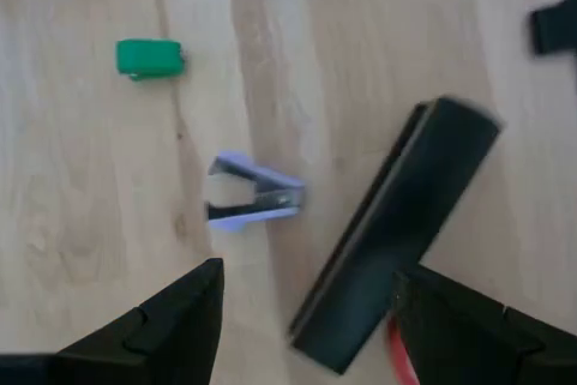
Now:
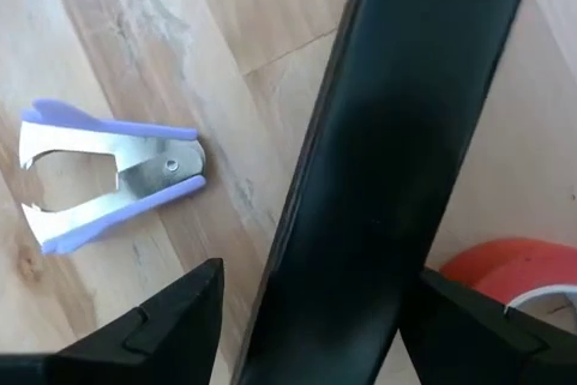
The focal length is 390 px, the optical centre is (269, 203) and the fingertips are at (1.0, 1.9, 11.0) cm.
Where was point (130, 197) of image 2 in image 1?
[257, 209]
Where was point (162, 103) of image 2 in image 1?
[283, 160]
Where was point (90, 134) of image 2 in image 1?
[246, 171]
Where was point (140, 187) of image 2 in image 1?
[264, 205]
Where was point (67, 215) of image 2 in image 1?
[223, 210]
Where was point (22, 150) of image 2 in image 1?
[207, 168]
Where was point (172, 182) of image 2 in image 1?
[281, 207]
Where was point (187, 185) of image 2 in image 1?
[289, 210]
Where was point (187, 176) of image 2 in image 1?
[290, 206]
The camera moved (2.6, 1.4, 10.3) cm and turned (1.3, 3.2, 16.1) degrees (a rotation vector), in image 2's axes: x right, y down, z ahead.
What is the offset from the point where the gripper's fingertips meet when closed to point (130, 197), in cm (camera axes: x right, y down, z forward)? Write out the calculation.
In image 1: (257, 209)
Lens distortion: small
Without the rotation = (257, 209) rotated by (-1.3, -3.2, -16.1) degrees = (239, 224)
Disparity in x = 239 - 130 = 109 px
Pixels from centre = 239 - 269 = -30 px
Depth = (focal length * move right - pixels from centre * move ahead) / disparity = (390 * 2.6 - (-30) * 10.3) / 109 = (1014 - (-309)) / 109 = 1323 / 109 = 12.1 cm
Right of the camera = (x - centre x) * depth / focal length = (130 - 269) * 12.1 / 390 = -4.3 cm
Down from the camera = (y - centre y) * depth / focal length = (197 - 203) * 12.1 / 390 = -0.2 cm
From the fingertips = (right, down, depth) - fingertips = (-4.3, -0.2, 12.1) - (1.0, 1.9, 11.0) = (-5.3, -2.1, 1.1) cm
Is that point where the fingertips would close? no
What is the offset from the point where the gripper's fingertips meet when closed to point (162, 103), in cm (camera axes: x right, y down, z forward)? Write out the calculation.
In image 1: (283, 160)
Lens distortion: small
Without the rotation = (283, 160) rotated by (-1.3, -3.2, -16.1) degrees = (250, 170)
Disparity in x = 250 - 162 = 88 px
Pixels from centre = 250 - 269 = -19 px
Depth = (focal length * move right - pixels from centre * move ahead) / disparity = (390 * 2.6 - (-19) * 10.3) / 88 = (1014 - (-195.7)) / 88 = 1209.7 / 88 = 13.7 cm
Right of the camera = (x - centre x) * depth / focal length = (162 - 269) * 13.7 / 390 = -3.8 cm
Down from the camera = (y - centre y) * depth / focal length = (103 - 203) * 13.7 / 390 = -3.5 cm
From the fingertips = (right, down, depth) - fingertips = (-3.8, -3.5, 13.7) - (1.0, 1.9, 11.0) = (-4.8, -5.4, 2.7) cm
Is that point where the fingertips would close? no
